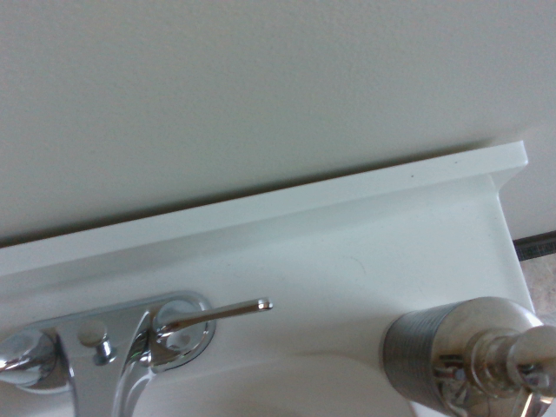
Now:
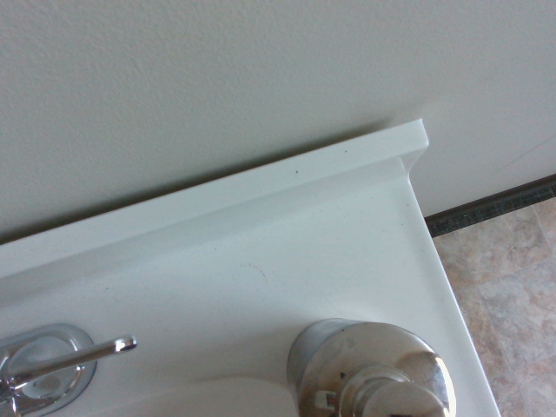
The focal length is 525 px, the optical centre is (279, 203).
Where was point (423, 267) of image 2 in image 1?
[507, 275]
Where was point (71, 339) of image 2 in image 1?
[201, 303]
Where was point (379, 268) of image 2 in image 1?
[467, 272]
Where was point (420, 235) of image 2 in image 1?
[504, 246]
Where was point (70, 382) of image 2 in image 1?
[196, 343]
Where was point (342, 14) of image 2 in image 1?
[495, 42]
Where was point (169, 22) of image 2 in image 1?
[371, 37]
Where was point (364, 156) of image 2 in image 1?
[468, 169]
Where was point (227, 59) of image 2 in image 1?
[395, 71]
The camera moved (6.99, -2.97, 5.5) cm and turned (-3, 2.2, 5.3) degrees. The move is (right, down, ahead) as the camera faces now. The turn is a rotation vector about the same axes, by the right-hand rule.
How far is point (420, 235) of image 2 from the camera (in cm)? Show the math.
Match in image 1: (504, 246)
Lens distortion: small
Corrected for the turn = (504, 246) rotated by (3, -2.2, -5.3) degrees = (482, 198)
Shift in x = 482 − 420 = 62 px
Pixels from centre = 482 − 279 = 203 px
Depth = (focal length × move right − pixels from centre × move ahead) ÷ shift = (525 × 6.99 − 203 × 5.5) ÷ 62 = (3669.75 − 1116.5) ÷ 62 = 2553.25 ÷ 62 = 41.2 cm
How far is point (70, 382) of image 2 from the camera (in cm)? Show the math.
Match in image 1: (196, 343)
Lens distortion: small
Corrected for the turn = (196, 343) rotated by (3, -2.2, -5.3) degrees = (188, 323)
Shift in x = 188 − 70 = 118 px
Pixels from centre = 188 − 279 = -91 px
Depth = (focal length × move right − pixels from centre × move ahead) ÷ shift = (525 × 6.99 − (-91) × 5.5) ÷ 118 = (3669.75 − (-500.5)) ÷ 118 = 4170.25 ÷ 118 = 35.3 cm
